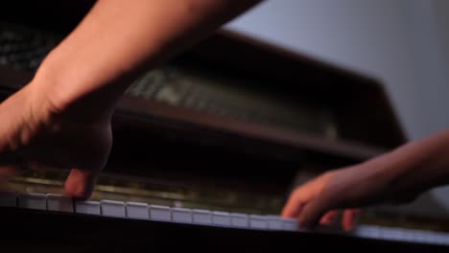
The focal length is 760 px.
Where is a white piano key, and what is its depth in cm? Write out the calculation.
Position in the image: (33, 201)
Endpoints: (18, 199), (46, 202)
Apparent span = √((46 - 18)² + (202 - 199)²) = 28 px
Real span ≈ 2.3 cm
Distance from the camera = focal length · real span / apparent span = 760 · 2.3 / 28 = 62.4 cm
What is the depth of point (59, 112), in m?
0.551
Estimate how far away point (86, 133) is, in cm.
57.0
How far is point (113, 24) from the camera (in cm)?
53.9
